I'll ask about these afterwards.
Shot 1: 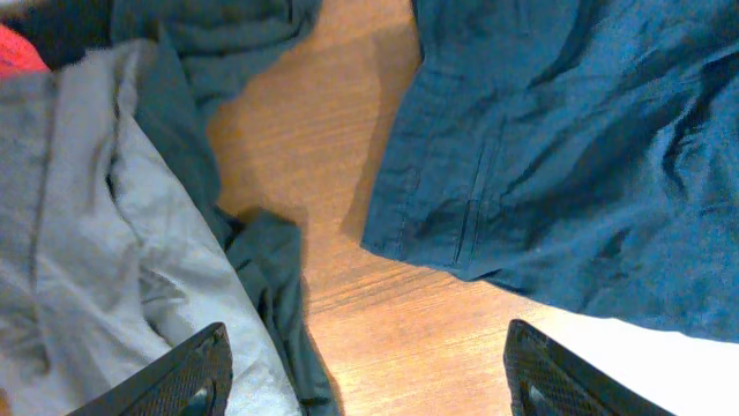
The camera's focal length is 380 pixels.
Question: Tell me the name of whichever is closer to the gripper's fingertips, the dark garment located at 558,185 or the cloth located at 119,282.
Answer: cloth

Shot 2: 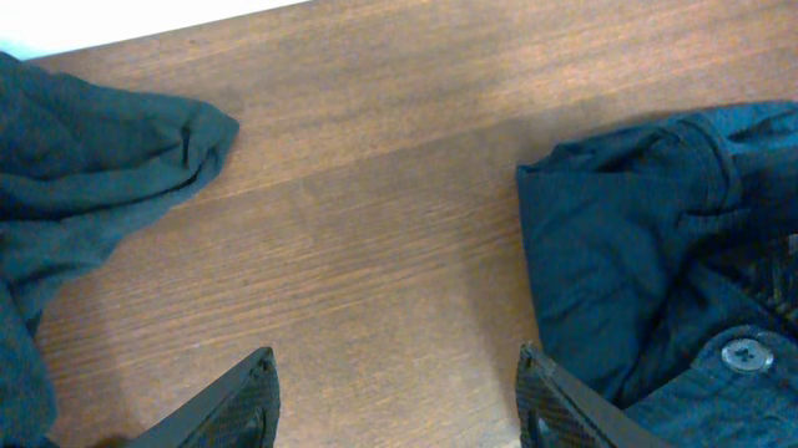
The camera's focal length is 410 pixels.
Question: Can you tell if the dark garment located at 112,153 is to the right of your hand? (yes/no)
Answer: No

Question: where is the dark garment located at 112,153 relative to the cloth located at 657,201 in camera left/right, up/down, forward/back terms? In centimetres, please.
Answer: 35.2 left, 3.7 up, 5.6 forward

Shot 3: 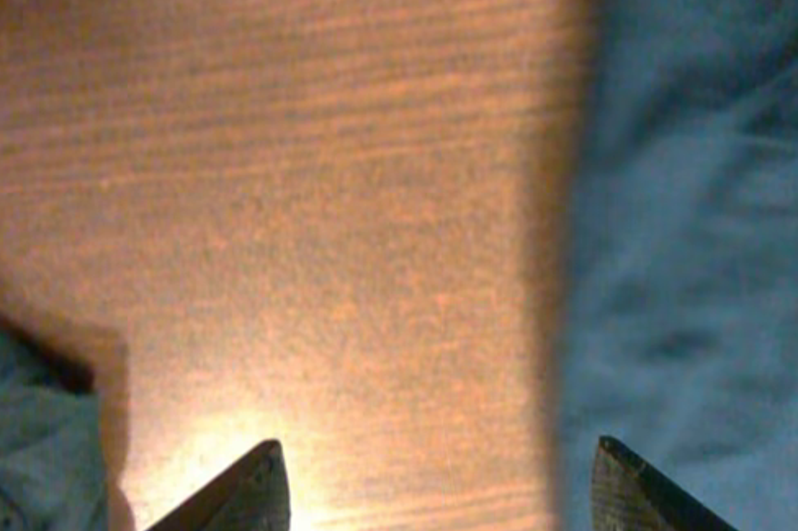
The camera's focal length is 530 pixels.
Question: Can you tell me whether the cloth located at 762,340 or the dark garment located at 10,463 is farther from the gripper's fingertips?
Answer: dark garment

